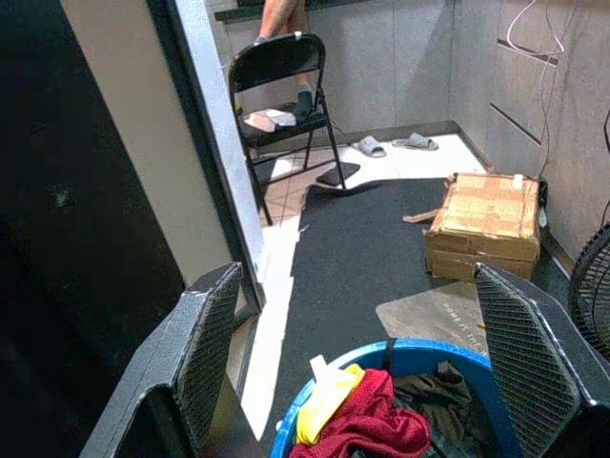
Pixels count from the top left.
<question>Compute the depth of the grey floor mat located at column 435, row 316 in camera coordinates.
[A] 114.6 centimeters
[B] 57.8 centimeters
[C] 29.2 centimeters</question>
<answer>[A] 114.6 centimeters</answer>
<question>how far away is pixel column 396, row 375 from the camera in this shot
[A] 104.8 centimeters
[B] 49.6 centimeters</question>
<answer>[B] 49.6 centimeters</answer>
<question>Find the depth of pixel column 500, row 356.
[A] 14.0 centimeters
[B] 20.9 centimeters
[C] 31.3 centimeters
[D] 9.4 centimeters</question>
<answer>[D] 9.4 centimeters</answer>
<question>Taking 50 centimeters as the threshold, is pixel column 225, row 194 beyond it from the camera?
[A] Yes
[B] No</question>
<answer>[A] Yes</answer>
